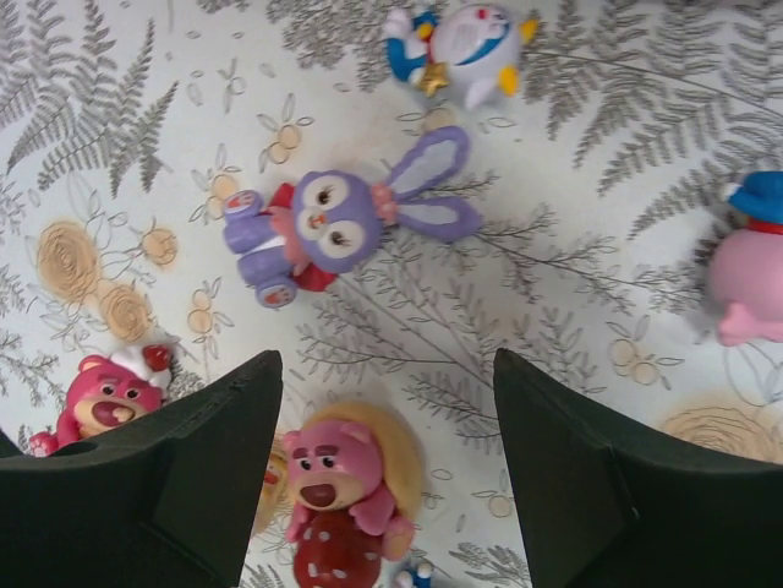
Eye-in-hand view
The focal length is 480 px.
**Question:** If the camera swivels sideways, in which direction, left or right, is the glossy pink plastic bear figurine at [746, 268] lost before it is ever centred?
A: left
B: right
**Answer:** A

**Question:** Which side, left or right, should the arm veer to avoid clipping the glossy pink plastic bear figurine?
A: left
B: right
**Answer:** A

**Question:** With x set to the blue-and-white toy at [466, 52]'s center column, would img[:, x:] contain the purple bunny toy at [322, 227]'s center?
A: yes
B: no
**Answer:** B

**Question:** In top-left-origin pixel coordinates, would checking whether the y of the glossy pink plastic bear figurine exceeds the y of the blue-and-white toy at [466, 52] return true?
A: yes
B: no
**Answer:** A

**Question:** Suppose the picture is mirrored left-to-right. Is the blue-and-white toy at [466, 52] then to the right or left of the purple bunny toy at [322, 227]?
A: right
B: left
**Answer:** B

